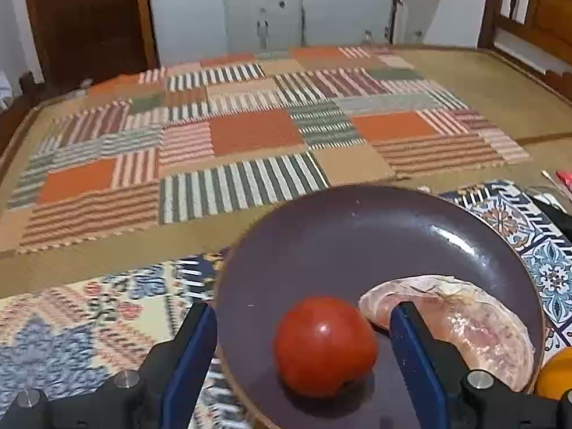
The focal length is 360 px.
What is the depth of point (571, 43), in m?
0.953
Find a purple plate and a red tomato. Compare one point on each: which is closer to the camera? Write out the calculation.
Purple plate: at (351, 226), depth: about 25.1 cm
Red tomato: at (324, 346), depth: about 14.3 cm
Compare the depths: 14.3 < 25.1
Closer: red tomato
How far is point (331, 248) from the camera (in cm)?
23.8
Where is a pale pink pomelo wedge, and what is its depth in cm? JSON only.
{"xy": [472, 326], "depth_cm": 16.7}
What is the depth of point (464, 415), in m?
0.066
